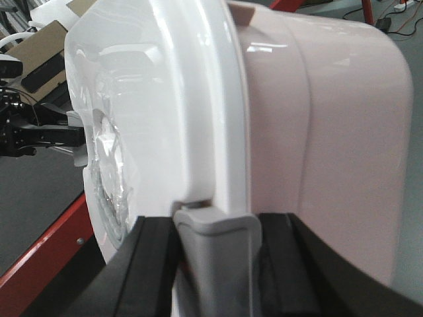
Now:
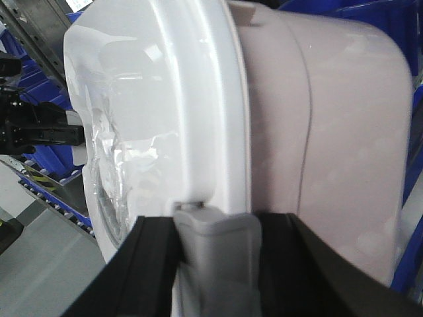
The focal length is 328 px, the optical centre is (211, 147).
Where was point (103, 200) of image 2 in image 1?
[103, 201]
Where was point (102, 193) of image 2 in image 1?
[103, 194]
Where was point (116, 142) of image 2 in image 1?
[117, 143]
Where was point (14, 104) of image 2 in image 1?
[15, 105]
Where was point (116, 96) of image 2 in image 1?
[116, 96]
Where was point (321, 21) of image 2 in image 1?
[320, 21]
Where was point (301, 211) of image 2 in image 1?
[300, 210]
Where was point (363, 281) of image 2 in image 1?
on the gripper
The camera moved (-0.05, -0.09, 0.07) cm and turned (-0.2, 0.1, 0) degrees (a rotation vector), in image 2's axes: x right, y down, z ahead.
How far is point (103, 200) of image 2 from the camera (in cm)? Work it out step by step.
Match in image 1: (103, 201)
Lens distortion: small
Without the rotation = (103, 201) rotated by (0.2, -0.1, 0) degrees = (102, 200)
Parallax in x = 102 − 103 = -1 px, too small to triangulate
Estimated depth ≈ 26.8 cm
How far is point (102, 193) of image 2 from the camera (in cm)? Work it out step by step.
Match in image 1: (103, 194)
Lens distortion: small
Without the rotation = (103, 194) rotated by (0.2, -0.1, 0) degrees = (102, 193)
Parallax in x = 102 − 102 = 0 px, too small to triangulate
Estimated depth ≈ 26.9 cm
